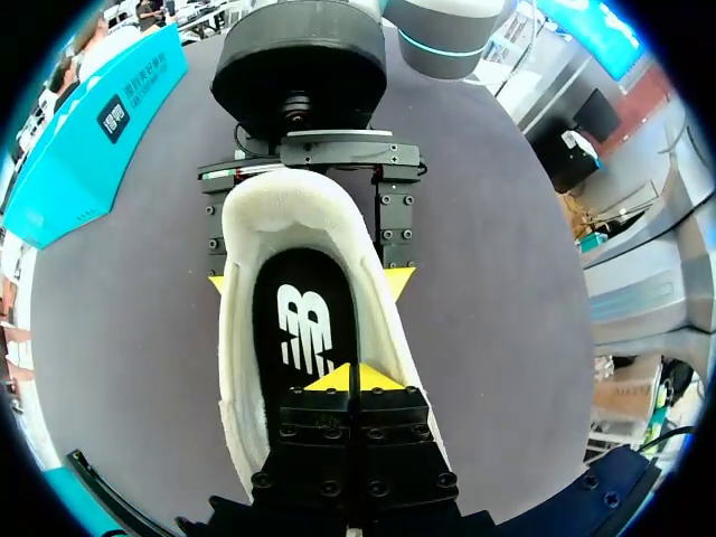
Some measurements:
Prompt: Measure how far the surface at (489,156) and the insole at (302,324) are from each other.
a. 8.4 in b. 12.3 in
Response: b.

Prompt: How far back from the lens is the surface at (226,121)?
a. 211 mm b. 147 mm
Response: a.

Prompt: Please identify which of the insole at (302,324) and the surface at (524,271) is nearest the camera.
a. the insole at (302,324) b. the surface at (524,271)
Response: a.

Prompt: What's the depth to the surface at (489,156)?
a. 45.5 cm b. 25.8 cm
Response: b.

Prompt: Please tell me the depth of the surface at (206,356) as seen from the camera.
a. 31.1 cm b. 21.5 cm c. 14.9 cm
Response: c.

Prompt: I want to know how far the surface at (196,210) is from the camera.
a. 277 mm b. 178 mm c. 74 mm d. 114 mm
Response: b.

